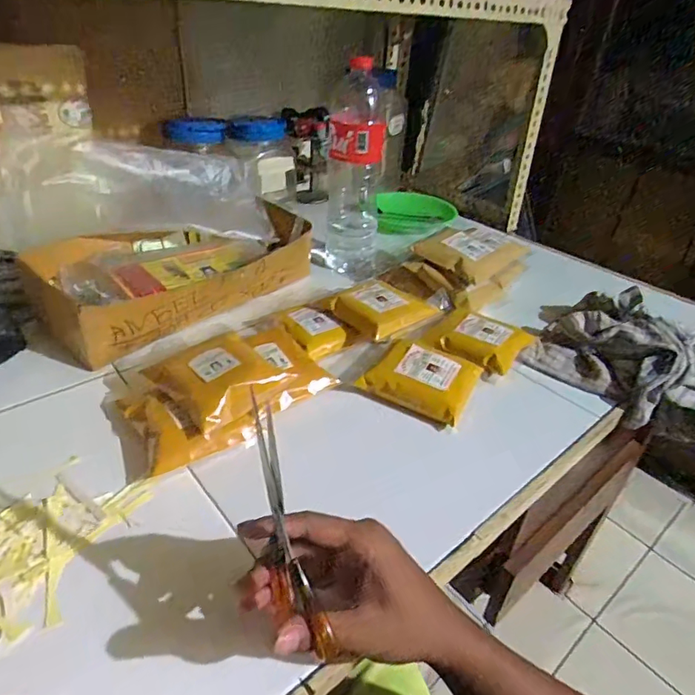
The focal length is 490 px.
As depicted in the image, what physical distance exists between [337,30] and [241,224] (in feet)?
1.448

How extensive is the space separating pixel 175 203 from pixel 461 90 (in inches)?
27.56

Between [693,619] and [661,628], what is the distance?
0.093 meters

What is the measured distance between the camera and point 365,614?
0.972 feet

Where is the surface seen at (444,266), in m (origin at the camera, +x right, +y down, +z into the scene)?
(0.143, -0.119, 0.720)

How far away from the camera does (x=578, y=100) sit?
0.844m

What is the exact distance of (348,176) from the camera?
0.775 m

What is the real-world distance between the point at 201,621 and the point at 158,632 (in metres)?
0.029

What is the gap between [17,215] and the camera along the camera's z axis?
62.4cm

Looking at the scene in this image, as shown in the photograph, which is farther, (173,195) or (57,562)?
(173,195)

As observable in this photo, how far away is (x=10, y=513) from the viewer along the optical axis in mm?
408

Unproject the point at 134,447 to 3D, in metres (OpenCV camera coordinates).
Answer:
(-0.205, 0.097, 0.471)

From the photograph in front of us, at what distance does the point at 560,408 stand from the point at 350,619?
0.378 meters

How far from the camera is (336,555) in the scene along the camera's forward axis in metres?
0.309

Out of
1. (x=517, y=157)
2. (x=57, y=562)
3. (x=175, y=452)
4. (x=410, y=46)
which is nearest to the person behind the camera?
(x=57, y=562)

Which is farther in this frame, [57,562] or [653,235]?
[653,235]

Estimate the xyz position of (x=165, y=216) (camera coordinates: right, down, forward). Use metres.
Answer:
(-0.269, -0.194, 0.726)

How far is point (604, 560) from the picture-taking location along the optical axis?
1219 mm

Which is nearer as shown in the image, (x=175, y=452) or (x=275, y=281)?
(x=175, y=452)

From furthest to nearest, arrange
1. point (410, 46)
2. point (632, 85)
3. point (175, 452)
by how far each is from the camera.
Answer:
point (410, 46)
point (632, 85)
point (175, 452)

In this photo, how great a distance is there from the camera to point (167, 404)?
18.99 inches

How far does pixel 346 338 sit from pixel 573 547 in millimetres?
883

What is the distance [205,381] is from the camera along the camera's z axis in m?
0.480
